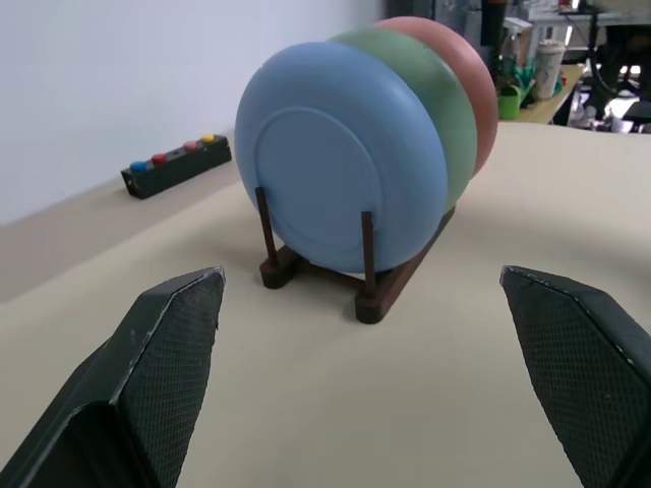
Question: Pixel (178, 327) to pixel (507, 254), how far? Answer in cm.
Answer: About 37.4 cm

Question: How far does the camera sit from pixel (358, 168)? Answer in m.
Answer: About 0.273 m

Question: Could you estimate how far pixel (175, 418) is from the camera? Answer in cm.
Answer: About 7.1 cm

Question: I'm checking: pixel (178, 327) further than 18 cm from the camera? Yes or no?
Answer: No

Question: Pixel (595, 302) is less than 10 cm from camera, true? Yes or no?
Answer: Yes

